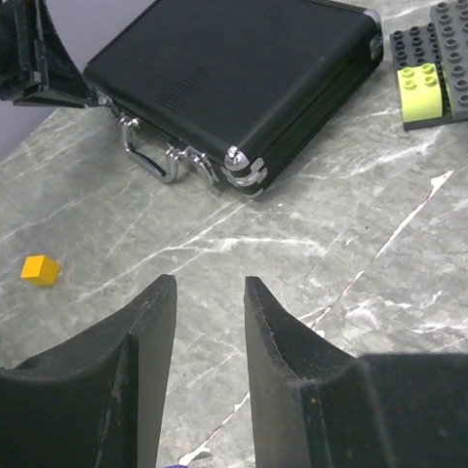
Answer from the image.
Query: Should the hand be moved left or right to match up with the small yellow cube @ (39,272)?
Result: Left.
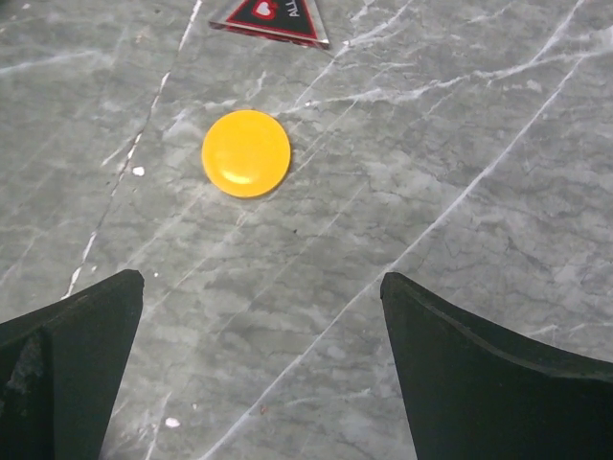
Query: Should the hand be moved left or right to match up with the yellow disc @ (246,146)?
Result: Left.
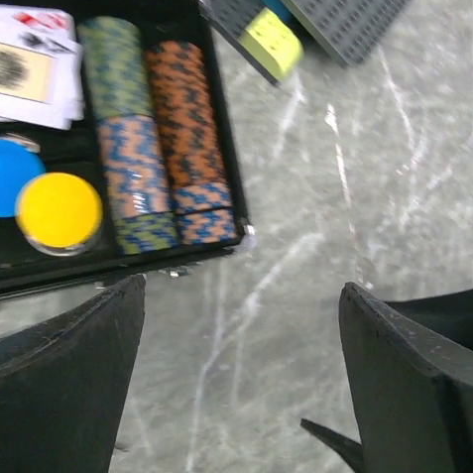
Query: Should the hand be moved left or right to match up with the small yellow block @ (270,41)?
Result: Right.
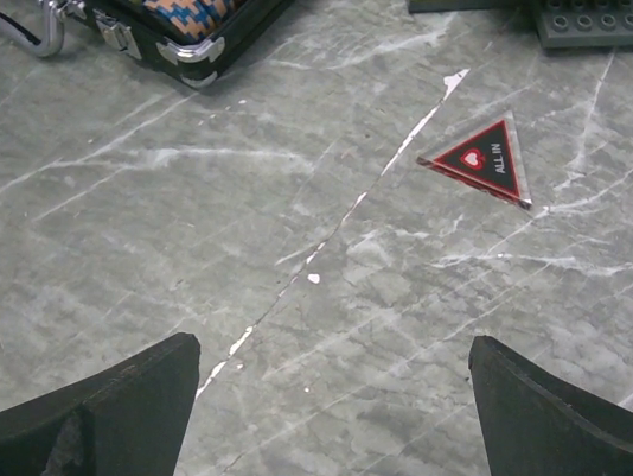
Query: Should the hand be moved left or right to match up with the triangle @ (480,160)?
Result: Right.
